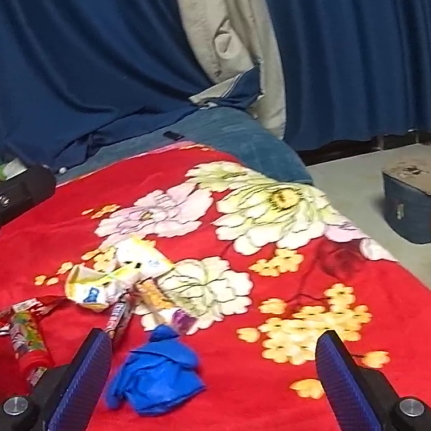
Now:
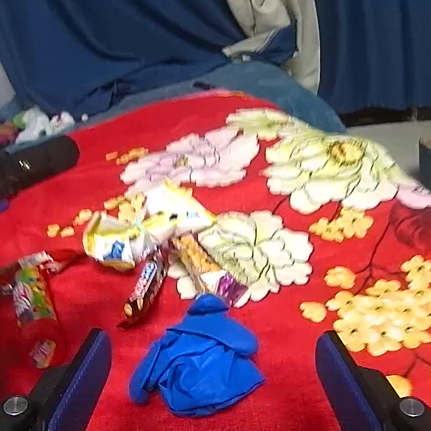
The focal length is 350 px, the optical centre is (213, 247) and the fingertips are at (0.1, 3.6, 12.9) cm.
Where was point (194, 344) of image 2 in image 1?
[150, 361]
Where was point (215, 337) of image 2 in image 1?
[165, 355]
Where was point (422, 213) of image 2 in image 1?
[346, 246]
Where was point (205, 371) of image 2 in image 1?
[157, 379]
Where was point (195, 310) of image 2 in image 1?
[153, 337]
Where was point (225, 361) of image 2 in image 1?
[172, 371]
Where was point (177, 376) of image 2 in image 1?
[137, 383]
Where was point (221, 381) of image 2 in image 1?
[168, 385]
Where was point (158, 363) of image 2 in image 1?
[123, 376]
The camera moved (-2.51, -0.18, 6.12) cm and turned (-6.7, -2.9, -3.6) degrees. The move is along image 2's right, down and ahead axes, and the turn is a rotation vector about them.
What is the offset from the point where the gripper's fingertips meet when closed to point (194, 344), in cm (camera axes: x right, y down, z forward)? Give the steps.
Match in image 1: (150, 361)
Lens distortion: too large to triangulate
Depth by eye ≈ 16.8 cm
Right of the camera = (x - centre x) * depth / focal length = (194 - 213) * 16.8 / 350 = -0.9 cm
Down from the camera = (y - centre y) * depth / focal length = (344 - 247) * 16.8 / 350 = 4.7 cm
Offset = (right, down, depth) - fingertips = (-0.9, 4.7, 16.8) - (0.1, 3.6, 12.9) = (-1.0, 1.1, 3.9) cm
Would closing now pinch that exact spot? no
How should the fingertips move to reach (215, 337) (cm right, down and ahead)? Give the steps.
Match in image 1: (165, 355)
Lens distortion: too large to triangulate
Depth by eye ≈ 17.0 cm
Right of the camera = (x - centre x) * depth / focal length = (215 - 213) * 17.0 / 350 = 0.1 cm
Down from the camera = (y - centre y) * depth / focal length = (337 - 247) * 17.0 / 350 = 4.4 cm
Offset = (right, down, depth) - fingertips = (0.1, 4.4, 17.0) - (0.1, 3.6, 12.9) = (0.0, 0.8, 4.1) cm
Would closing now pinch that exact spot? no
